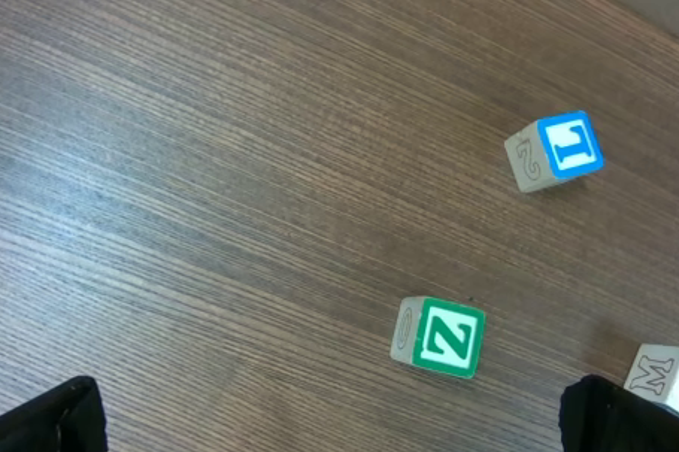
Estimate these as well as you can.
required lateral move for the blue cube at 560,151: right
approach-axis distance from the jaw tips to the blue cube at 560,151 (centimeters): 15.9
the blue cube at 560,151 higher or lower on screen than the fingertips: higher
